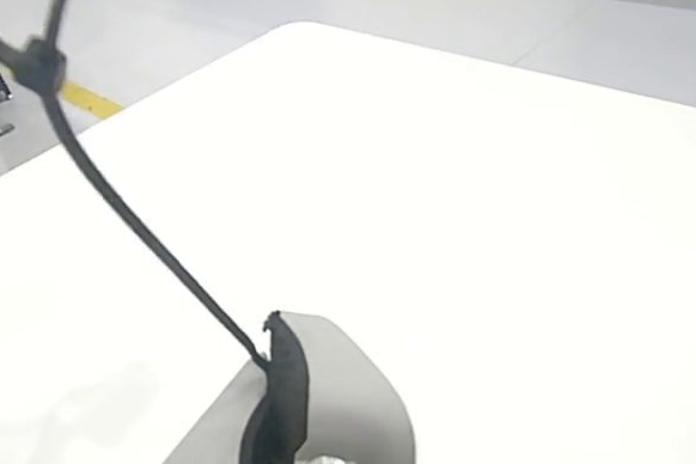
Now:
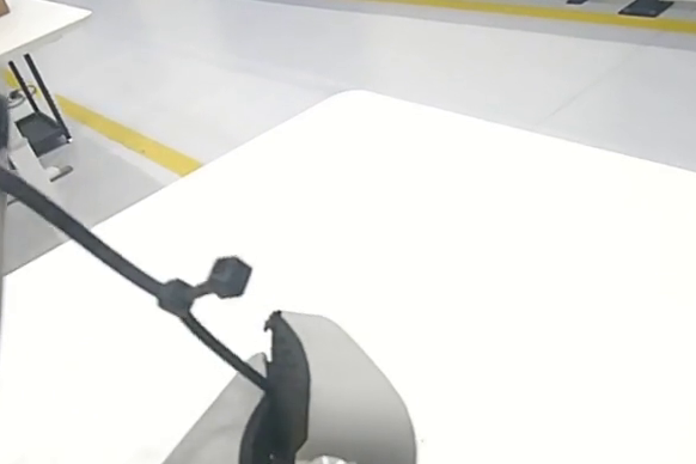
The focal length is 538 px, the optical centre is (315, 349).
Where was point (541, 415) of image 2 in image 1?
[493, 343]
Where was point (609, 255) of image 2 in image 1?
[563, 181]
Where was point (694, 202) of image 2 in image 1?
[648, 127]
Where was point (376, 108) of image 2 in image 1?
[324, 39]
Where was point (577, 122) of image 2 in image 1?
[534, 77]
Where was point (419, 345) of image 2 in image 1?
[367, 276]
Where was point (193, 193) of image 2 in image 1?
[127, 129]
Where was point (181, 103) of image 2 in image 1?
[128, 57]
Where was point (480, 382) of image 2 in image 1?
[430, 311]
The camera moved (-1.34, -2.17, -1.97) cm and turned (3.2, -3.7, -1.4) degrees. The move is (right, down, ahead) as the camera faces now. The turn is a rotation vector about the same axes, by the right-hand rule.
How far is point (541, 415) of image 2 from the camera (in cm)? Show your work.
Match in image 1: (493, 343)
Lens distortion: small
With the camera's turn undone = (493, 343) rotated by (-3.2, 3.7, 1.4) degrees = (532, 378)
Disparity in y = 378 - 415 = -37 px
Pixels from centre = 378 - 349 = 29 px
Depth = (focal length * move down - pixels from centre * move ahead) / disparity = (538 * (-2.17) - 29 * (-1.97)) / (-37) = (-1167.46 - (-57.13)) / (-37) = -1110.33 / (-37) = 30.0 cm
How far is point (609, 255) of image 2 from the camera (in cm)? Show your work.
Match in image 1: (563, 181)
Lens distortion: small
With the camera's turn undone = (563, 181) rotated by (-3.2, 3.7, 1.4) degrees = (606, 215)
Disparity in y = 215 - 255 = -40 px
Pixels from centre = 215 - 349 = -134 px
Depth = (focal length * move down - pixels from centre * move ahead) / disparity = (538 * (-2.17) - (-134) * (-1.97)) / (-40) = (-1167.46 - 263.98) / (-40) = -1431.44 / (-40) = 35.8 cm
